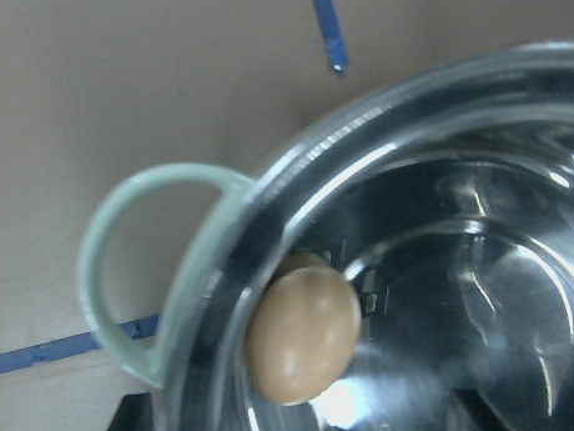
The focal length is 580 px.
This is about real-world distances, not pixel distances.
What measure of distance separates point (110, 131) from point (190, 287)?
0.495 feet

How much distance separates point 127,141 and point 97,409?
0.140 metres

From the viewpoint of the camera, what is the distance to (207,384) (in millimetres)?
174

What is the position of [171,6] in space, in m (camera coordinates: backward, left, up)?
(-0.291, 0.059, 0.106)

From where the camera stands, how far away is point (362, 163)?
0.175m

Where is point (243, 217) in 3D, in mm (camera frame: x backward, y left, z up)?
(-167, 12, -1)

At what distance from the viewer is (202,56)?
0.293 metres

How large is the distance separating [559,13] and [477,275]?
145mm

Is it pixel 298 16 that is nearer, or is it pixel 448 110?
pixel 448 110

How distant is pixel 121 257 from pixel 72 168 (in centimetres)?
5.3

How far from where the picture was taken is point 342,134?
0.166m

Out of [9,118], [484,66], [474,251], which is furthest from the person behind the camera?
[9,118]

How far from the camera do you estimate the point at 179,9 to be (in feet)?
0.954

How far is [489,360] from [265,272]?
14.4 centimetres

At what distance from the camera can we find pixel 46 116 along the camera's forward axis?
11.40 inches

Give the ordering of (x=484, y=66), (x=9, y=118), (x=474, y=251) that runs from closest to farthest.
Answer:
(x=484, y=66) → (x=474, y=251) → (x=9, y=118)

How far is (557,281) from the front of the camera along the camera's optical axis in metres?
0.267

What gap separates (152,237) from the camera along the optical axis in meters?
0.296

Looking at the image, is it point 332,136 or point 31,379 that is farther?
point 31,379

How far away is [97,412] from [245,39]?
20.8 cm

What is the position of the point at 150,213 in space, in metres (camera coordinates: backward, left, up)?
(-0.295, 0.070, 0.001)

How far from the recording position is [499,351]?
27.0 cm
